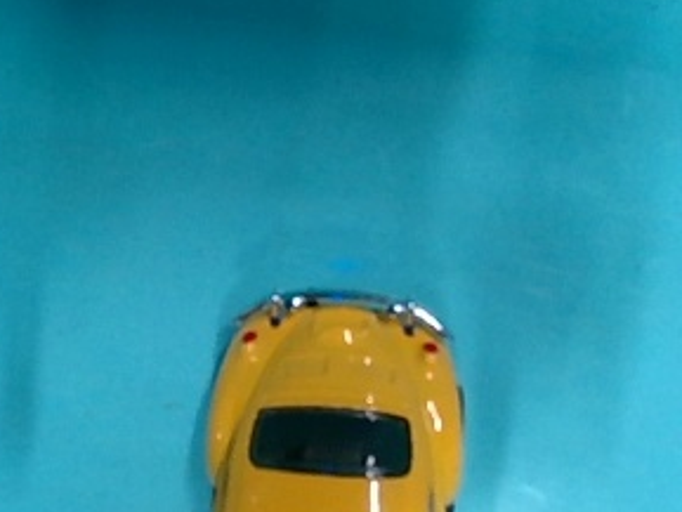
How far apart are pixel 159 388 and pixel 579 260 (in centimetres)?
8.7

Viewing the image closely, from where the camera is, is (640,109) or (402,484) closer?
(402,484)

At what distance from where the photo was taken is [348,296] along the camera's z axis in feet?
0.580

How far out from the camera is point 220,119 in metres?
0.181

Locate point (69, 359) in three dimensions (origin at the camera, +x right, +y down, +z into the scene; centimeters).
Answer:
(-5.5, 2.1, 18.4)

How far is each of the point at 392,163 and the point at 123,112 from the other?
55 mm

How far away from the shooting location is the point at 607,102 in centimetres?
17.8

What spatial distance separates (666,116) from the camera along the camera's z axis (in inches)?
7.00

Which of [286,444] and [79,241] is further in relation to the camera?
[79,241]

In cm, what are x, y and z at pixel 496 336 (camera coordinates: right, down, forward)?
(3.0, 1.6, 18.1)

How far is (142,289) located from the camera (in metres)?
0.183

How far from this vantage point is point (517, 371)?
0.181 meters

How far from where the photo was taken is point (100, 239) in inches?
7.18

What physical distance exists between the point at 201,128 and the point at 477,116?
54 mm

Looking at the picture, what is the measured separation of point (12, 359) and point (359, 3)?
0.328 feet

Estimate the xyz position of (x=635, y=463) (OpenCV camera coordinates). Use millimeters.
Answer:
(58, 41, 181)

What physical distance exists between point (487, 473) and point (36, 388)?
92mm

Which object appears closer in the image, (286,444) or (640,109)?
(286,444)

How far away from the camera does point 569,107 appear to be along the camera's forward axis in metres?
0.178

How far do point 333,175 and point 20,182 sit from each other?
64 mm

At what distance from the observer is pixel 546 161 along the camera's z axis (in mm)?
179
